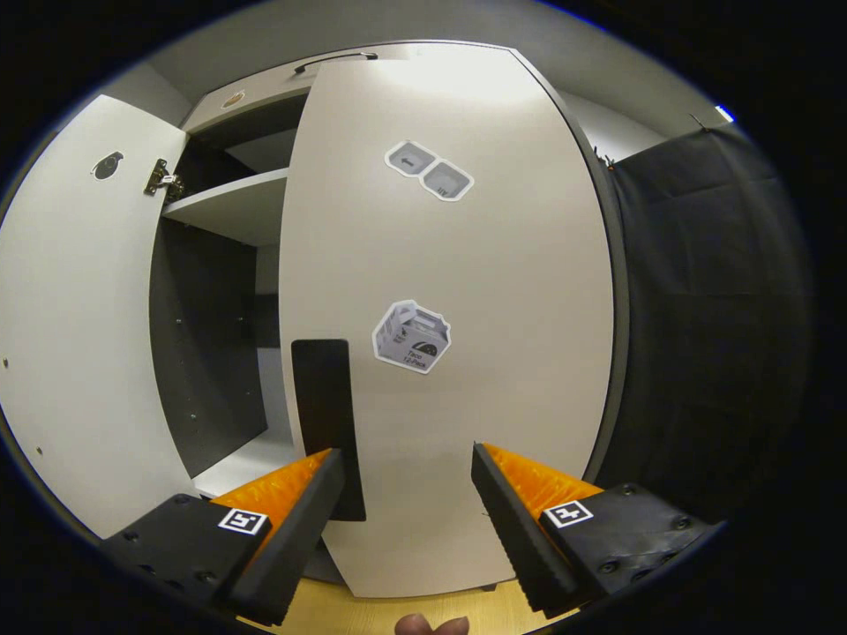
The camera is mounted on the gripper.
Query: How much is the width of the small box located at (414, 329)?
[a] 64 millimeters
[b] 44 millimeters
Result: b
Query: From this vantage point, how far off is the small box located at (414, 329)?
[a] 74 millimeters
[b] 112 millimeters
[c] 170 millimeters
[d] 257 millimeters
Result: c
